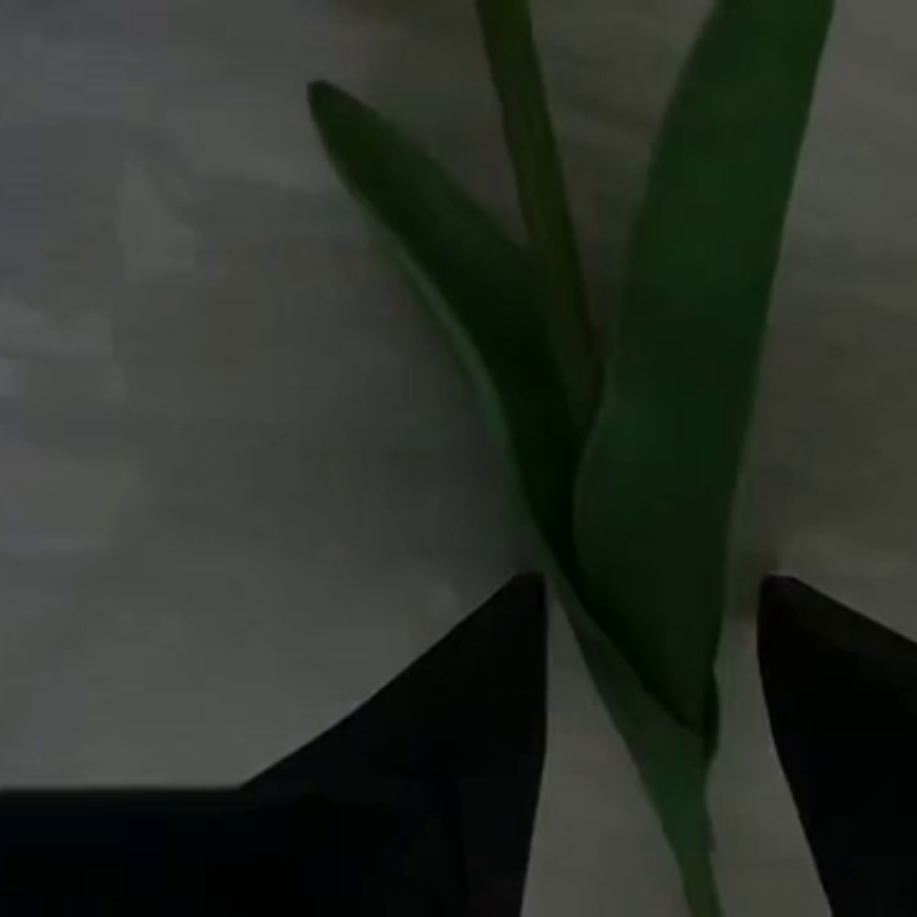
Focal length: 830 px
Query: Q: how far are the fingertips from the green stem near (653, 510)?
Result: 0.013m
